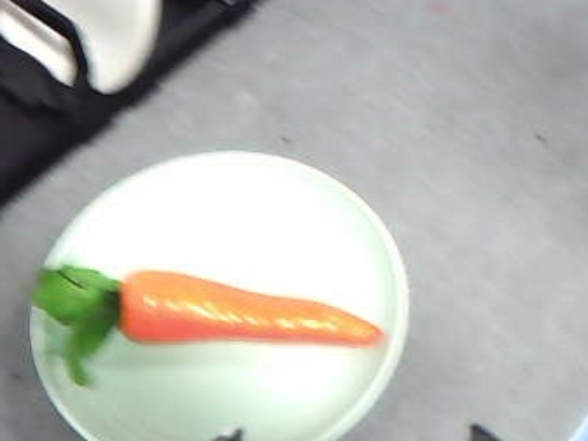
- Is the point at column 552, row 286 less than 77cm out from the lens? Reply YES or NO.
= YES.
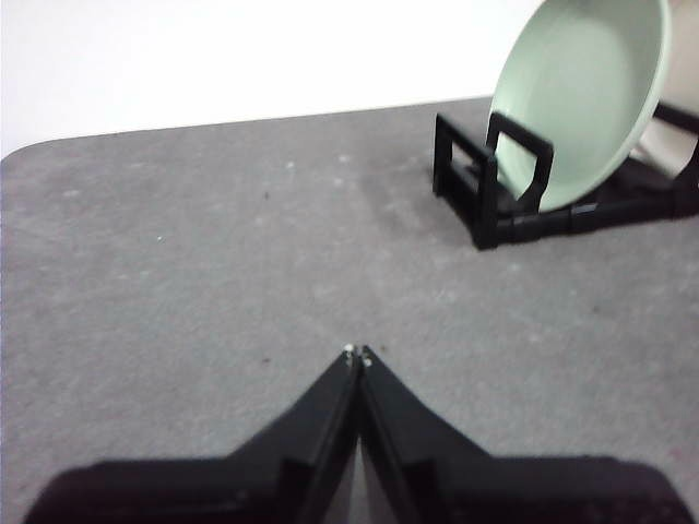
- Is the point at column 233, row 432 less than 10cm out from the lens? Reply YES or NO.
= NO.
